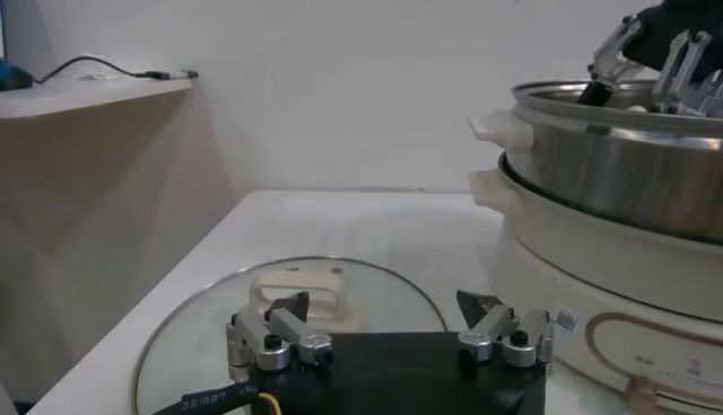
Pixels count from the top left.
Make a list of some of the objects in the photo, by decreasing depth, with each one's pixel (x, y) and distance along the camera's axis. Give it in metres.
- white wall shelf: [61, 95], 0.429 m
- glass pot lid: [186, 353], 0.339 m
- white electric cooker: [634, 310], 0.259 m
- stainless steel steamer pot: [656, 173], 0.223 m

